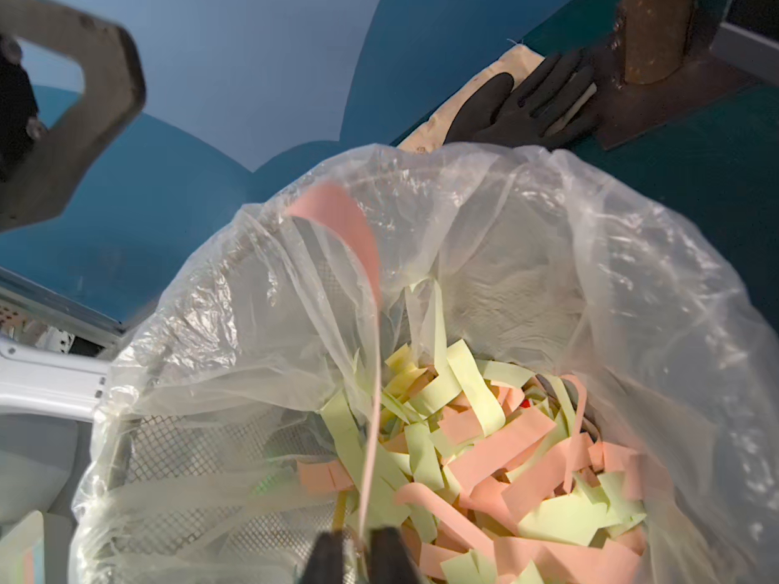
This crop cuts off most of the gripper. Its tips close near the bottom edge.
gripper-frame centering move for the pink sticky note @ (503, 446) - 101 mm right, 107 mm down
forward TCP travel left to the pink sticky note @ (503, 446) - 151 mm
